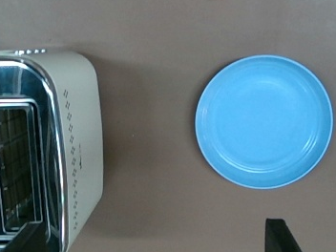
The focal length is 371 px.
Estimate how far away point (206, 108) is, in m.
0.546
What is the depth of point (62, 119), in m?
0.395
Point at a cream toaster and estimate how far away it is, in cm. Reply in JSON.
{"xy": [8, 152], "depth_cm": 40.0}
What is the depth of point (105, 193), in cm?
58.4
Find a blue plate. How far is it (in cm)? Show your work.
Position in the image: (263, 119)
Edge pixels: (195, 122), (333, 122)
Size in the image = 333 - 195 = 138 px
Physical size ≈ 20.1 cm
Distance from the camera = focal length · physical size / size in the image = 371 · 20.1 / 138 = 54.0 cm
